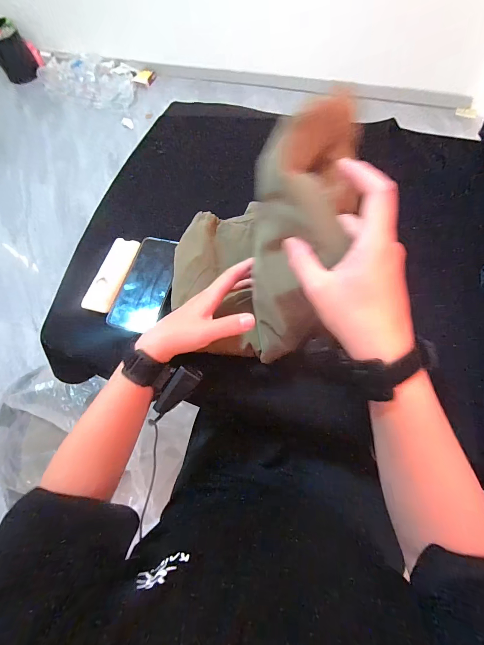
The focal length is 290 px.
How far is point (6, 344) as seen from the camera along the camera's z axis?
1.261m

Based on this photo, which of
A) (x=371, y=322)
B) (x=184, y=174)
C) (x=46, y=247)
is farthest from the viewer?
(x=46, y=247)

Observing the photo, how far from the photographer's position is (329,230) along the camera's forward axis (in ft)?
0.806

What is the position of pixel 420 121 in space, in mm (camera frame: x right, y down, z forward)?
(1046, -1175, 1708)

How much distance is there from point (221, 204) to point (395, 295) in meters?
0.515

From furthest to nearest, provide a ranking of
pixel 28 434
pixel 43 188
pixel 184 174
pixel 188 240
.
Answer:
1. pixel 43 188
2. pixel 28 434
3. pixel 184 174
4. pixel 188 240

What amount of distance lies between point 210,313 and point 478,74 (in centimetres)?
218.2

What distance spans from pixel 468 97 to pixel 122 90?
201.2cm

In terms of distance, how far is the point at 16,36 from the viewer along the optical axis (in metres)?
1.858

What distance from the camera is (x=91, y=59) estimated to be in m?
1.914

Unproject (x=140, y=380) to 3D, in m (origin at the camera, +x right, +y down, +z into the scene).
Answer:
(-0.121, 0.069, 0.348)

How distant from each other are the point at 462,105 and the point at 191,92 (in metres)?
1.655

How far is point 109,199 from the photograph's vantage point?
1.811 ft

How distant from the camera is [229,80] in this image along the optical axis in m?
2.079

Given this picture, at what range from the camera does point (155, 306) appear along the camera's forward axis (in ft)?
1.479

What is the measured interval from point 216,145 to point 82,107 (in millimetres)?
1922

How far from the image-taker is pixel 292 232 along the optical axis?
0.262m

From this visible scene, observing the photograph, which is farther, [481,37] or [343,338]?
[481,37]

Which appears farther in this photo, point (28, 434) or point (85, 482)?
point (28, 434)

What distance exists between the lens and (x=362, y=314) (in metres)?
0.220

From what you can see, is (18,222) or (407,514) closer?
(407,514)

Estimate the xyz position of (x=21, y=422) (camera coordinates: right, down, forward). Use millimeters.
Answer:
(-609, 276, 807)

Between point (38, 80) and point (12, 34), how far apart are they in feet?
0.769
